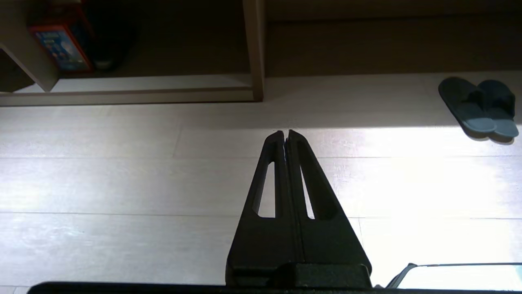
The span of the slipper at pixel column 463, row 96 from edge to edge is 124mm.
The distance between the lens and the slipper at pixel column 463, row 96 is 903mm.
